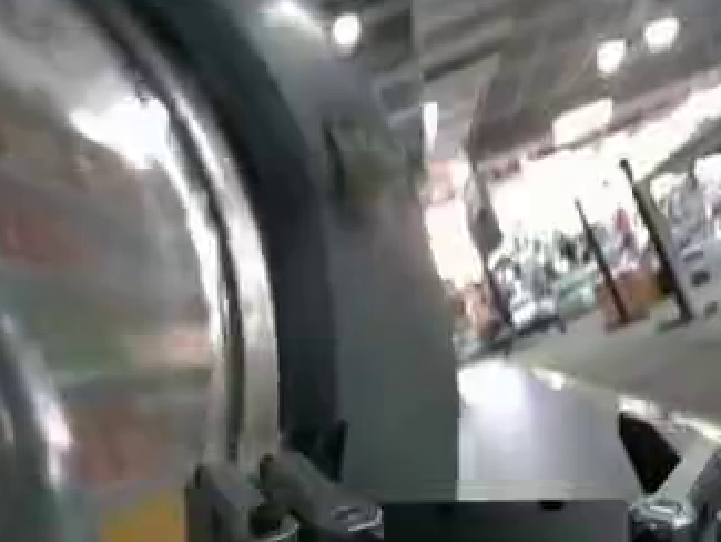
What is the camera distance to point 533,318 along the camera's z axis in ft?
25.623

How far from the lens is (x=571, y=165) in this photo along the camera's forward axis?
26.213 ft

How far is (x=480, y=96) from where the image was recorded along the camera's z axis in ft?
29.173

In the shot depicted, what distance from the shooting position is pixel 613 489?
1681 millimetres

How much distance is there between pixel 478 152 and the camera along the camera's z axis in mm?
8799
